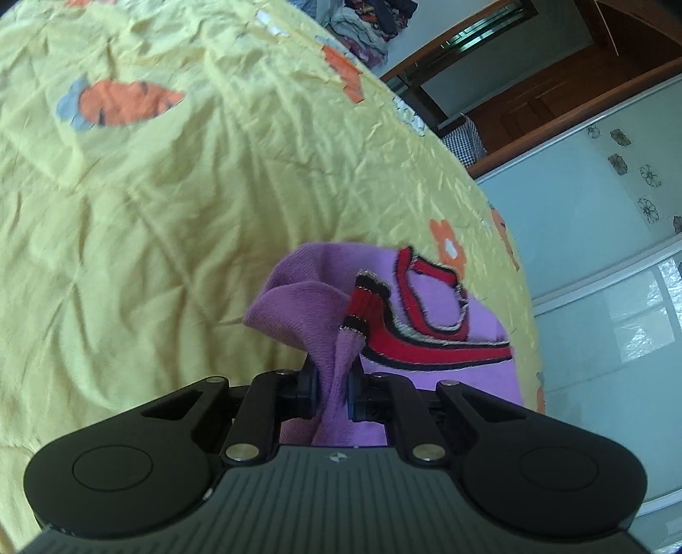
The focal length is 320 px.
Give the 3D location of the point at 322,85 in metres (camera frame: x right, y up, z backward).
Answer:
(-0.019, 0.259, -0.354)

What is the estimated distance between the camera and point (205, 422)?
0.233ft

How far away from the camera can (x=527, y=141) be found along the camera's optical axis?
122.6 cm

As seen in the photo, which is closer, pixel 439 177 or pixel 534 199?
pixel 439 177

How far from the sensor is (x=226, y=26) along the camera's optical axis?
9.91 inches

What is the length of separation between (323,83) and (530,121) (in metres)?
2.14

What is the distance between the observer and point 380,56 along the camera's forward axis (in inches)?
63.77

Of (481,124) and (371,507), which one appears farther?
(481,124)

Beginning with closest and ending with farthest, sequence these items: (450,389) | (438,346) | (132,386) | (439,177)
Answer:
(450,389), (132,386), (438,346), (439,177)

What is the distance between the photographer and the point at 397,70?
77.04 inches

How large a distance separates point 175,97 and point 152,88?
2.1 cm

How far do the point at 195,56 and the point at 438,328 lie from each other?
36.4 cm

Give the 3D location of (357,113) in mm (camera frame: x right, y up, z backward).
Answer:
(29, 237, -393)

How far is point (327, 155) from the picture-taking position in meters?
0.30

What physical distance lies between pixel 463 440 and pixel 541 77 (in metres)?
3.02

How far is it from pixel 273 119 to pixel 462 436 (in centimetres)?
27.8

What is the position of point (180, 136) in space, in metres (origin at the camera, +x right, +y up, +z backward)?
(-0.105, 0.101, -0.179)

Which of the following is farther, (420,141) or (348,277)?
(420,141)

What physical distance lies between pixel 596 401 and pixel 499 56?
3.94m

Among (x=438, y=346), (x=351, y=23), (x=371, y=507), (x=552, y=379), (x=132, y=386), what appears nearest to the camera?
(x=371, y=507)

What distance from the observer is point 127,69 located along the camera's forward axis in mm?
155

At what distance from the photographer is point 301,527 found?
41 millimetres

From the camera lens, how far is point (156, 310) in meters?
0.14
